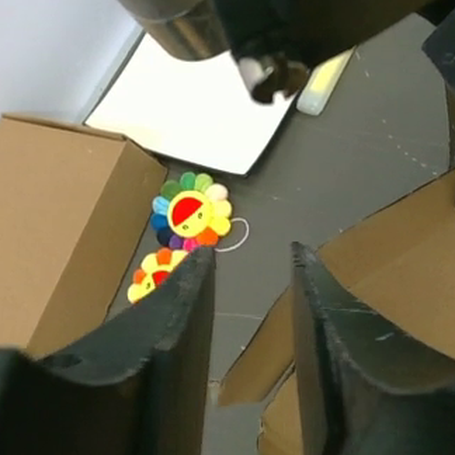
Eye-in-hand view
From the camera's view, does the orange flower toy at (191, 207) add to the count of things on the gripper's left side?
Yes.
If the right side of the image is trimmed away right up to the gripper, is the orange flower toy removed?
No.
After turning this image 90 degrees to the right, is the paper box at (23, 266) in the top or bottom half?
Top.
